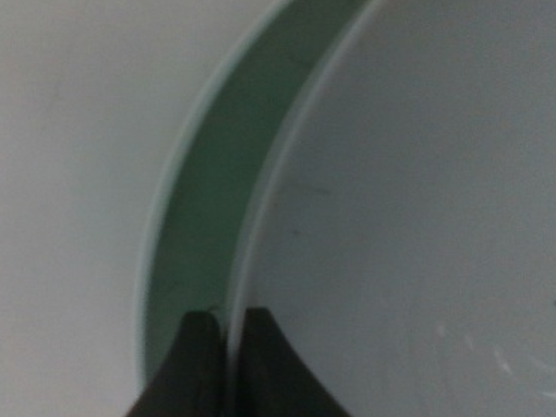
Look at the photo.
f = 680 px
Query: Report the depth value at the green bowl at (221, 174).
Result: About 0.161 m
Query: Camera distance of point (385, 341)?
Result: About 0.148 m
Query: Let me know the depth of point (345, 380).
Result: About 0.147 m
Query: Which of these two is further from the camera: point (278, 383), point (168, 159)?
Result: Point (168, 159)
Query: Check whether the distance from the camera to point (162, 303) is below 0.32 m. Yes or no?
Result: Yes
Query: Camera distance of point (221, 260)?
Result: About 0.162 m
